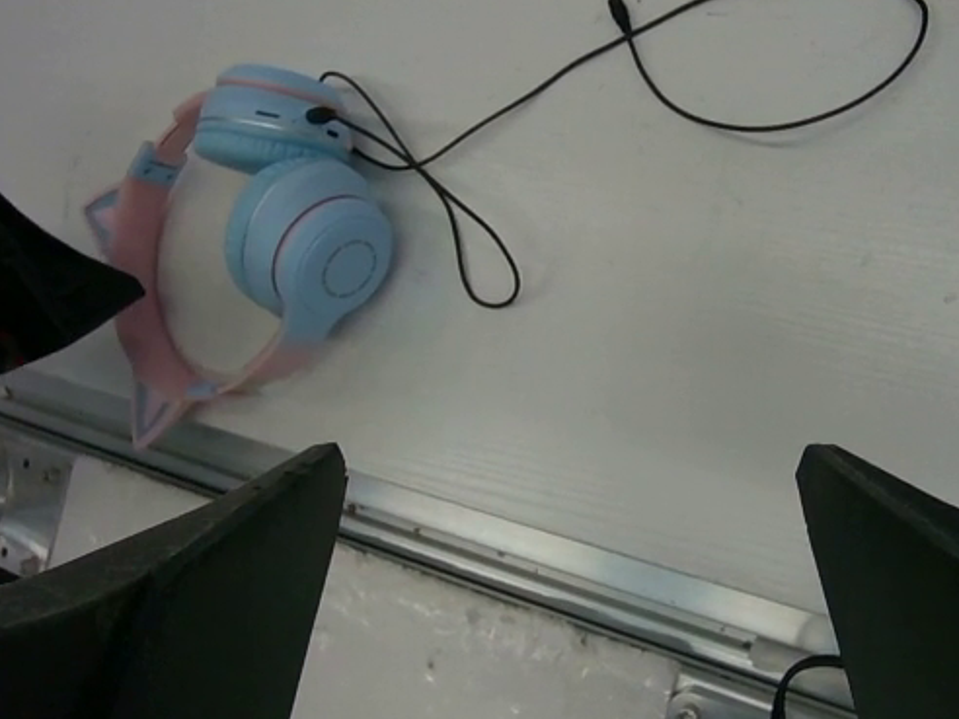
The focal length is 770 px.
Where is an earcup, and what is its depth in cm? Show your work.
Position in the image: (250, 129)
Endpoints: (272, 69), (272, 162)
Apparent size = 162 − 69 = 93 px
Real size ≈ 4.9 cm
Distance from the camera = focal length × real size / apparent size = 770 × 4.9 / 93 = 40.6 cm
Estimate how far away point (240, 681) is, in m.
0.103
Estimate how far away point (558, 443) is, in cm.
39.0
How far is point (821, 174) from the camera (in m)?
0.360
